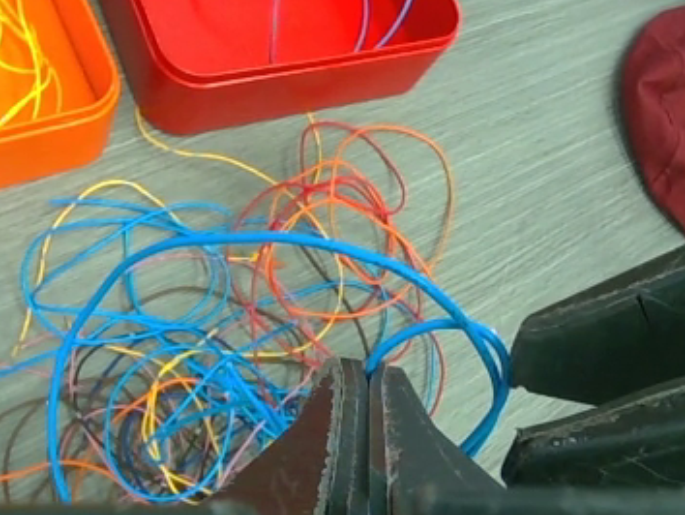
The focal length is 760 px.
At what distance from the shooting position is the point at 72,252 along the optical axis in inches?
15.03

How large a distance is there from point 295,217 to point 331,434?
0.323 meters

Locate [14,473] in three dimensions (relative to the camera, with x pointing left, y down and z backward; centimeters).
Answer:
(14.4, 9.5, -33.8)

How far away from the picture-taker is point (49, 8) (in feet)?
1.350

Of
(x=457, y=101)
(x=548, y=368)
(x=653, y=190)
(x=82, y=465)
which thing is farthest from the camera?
(x=653, y=190)

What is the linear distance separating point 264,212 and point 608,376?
31.0 cm

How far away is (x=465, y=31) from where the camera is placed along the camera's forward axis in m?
0.524

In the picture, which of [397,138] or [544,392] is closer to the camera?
[544,392]

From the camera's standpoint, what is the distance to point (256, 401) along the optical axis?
37.0cm

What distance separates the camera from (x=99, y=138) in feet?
1.243

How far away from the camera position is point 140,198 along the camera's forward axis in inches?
15.87

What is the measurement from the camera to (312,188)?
1.393 feet

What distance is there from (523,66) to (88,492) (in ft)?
1.283

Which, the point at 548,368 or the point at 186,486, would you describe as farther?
the point at 186,486

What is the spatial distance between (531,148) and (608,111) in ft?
0.280

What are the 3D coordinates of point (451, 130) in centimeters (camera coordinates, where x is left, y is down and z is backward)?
(-7.1, -8.2, -49.3)

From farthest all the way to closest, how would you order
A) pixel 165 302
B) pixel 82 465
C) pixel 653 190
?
1. pixel 653 190
2. pixel 165 302
3. pixel 82 465

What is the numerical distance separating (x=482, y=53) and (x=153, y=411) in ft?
1.082

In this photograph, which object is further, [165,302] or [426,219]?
[426,219]

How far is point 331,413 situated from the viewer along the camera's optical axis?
110 mm

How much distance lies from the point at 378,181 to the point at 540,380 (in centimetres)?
33.1

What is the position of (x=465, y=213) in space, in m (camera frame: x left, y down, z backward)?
(-0.078, -0.027, -0.477)

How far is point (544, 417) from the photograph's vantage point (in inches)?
17.78
